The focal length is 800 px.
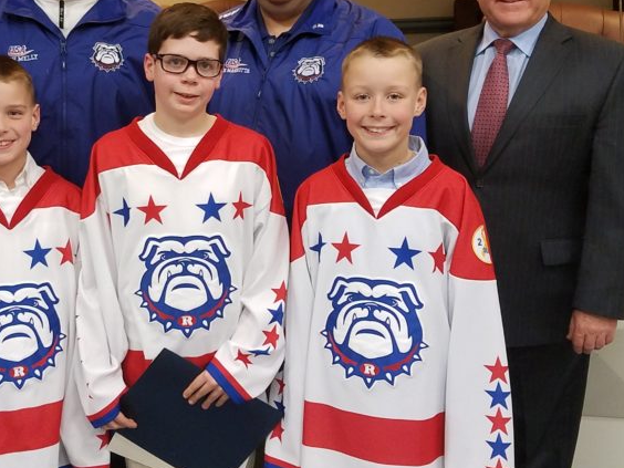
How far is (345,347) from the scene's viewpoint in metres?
1.43

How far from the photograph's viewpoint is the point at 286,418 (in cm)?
151

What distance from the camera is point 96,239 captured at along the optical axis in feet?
4.68

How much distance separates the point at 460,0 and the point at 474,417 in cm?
431

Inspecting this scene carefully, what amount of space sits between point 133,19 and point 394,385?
903 millimetres

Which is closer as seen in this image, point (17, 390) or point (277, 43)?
point (17, 390)

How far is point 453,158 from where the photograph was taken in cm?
168

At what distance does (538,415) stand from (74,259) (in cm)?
102

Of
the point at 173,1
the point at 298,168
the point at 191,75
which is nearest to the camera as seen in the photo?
the point at 191,75

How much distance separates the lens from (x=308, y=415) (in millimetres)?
1491

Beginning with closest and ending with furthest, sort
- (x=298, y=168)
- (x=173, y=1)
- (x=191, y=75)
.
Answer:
1. (x=191, y=75)
2. (x=298, y=168)
3. (x=173, y=1)

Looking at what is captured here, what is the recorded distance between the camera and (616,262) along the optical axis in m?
1.61

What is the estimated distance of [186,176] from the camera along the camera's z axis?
142 cm

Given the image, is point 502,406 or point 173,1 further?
point 173,1

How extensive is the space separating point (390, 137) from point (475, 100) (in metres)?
0.35

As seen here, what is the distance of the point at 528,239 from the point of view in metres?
1.67

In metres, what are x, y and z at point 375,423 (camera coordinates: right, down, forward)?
(0.11, 0.32, 1.44)

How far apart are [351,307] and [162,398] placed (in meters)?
0.38

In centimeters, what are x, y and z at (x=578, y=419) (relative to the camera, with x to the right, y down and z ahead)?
(56, 39, 182)

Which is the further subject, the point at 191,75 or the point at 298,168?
the point at 298,168

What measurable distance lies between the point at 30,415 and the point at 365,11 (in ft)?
3.53

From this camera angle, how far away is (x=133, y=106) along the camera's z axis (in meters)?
1.64

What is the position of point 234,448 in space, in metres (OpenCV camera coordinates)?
(-0.14, 0.39, 1.50)
